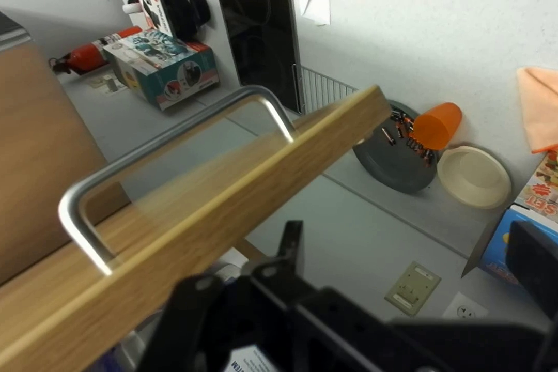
Given the light switch plate and the wooden cabinet door, return the one farther from the camera.
From the camera's viewpoint, the farther of the light switch plate and the wooden cabinet door is the light switch plate.
width of the light switch plate, in mm? No need to be exact.
The width across the light switch plate works out to 73 mm.
